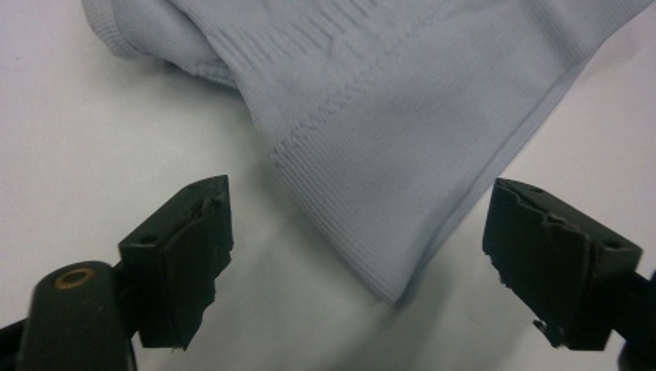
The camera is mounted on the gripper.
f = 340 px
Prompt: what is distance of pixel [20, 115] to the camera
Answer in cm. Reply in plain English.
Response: Pixel [20, 115] sits 13.6 centimetres from the camera.

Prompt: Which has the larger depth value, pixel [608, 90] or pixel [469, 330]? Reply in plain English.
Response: From the camera's viewpoint, the farther of pixel [608, 90] and pixel [469, 330] is pixel [608, 90].

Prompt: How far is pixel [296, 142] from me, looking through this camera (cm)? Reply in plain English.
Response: From where the picture was taken, pixel [296, 142] is about 10.4 centimetres away.

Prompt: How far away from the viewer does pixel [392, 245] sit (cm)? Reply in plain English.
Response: In camera coordinates, pixel [392, 245] has a depth of 10.9 centimetres.

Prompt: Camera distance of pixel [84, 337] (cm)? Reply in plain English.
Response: Measured from the camera, pixel [84, 337] is 4.9 centimetres away.

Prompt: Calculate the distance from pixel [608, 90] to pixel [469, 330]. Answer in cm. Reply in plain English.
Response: The 3D distance between pixel [608, 90] and pixel [469, 330] comes to 12.2 centimetres.

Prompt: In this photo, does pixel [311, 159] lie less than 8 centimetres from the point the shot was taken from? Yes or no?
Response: No.

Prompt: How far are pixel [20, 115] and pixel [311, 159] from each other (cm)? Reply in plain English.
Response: As the crow flies, pixel [20, 115] to pixel [311, 159] is 12.7 centimetres.

